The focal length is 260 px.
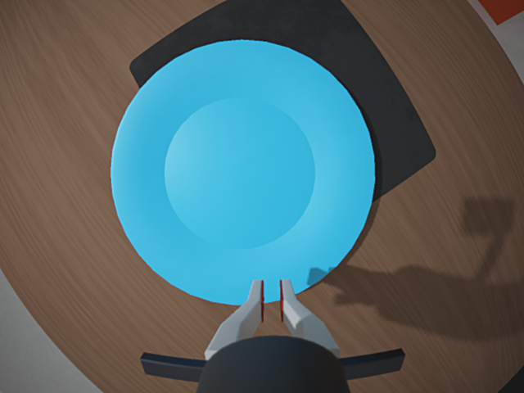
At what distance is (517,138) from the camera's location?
0.230 meters

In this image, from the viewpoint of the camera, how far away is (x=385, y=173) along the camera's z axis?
24.1 centimetres

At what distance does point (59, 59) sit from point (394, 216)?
1.450 ft

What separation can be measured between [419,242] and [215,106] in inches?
10.04

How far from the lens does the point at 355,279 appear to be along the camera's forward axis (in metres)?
0.255

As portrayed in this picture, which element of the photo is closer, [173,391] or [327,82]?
[327,82]

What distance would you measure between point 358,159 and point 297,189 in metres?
0.062

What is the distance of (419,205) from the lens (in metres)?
0.244

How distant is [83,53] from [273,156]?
26.4 cm

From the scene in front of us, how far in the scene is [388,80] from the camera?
0.230m

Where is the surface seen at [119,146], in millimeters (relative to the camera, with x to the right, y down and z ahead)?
(-137, -49, 226)

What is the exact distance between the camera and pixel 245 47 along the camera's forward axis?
0.700 ft

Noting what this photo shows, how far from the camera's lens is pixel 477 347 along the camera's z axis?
26.6cm

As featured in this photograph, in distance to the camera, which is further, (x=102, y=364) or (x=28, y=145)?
(x=102, y=364)

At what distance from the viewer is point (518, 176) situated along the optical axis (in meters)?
0.236

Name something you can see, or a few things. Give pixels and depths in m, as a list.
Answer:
- plate (242,171): 0.241 m

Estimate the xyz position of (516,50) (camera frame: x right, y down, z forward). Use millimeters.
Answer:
(1775, -1011, 1000)
